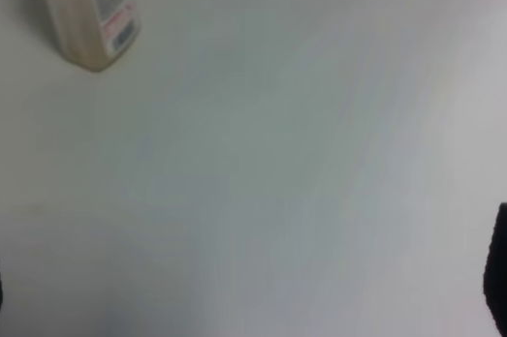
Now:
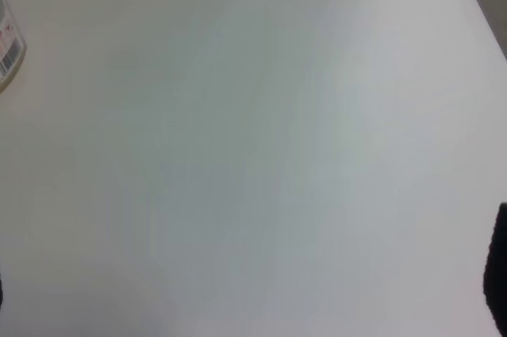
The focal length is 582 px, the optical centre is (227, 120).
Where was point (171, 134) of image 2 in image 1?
[260, 138]
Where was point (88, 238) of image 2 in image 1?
[164, 222]
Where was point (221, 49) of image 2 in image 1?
[325, 65]
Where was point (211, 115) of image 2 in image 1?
[304, 128]
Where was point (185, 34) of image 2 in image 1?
[292, 43]
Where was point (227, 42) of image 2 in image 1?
[332, 58]
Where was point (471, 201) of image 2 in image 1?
out of view
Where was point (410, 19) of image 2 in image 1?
out of view
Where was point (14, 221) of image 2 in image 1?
[99, 189]
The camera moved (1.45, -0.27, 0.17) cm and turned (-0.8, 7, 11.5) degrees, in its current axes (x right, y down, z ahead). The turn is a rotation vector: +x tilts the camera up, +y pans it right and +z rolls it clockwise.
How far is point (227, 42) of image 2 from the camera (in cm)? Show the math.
Match in image 1: (332, 58)
Lens distortion: small
With the camera's turn undone = (332, 58) rotated by (0.8, -7, -11.5) degrees = (245, 38)
Disparity in x = 245 - 227 = 18 px
Pixels from centre = 245 - 227 = 18 px
Depth = (focal length * move right - pixels from centre * move ahead) / disparity = (582 * 1.45 - 18 * 0.17) / 18 = (843.9 - 3.06) / 18 = 840.84 / 18 = 46.7 cm
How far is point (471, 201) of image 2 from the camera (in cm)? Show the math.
Match in image 1: out of view, so can't triangulate
Estimated depth ~ 37.4 cm
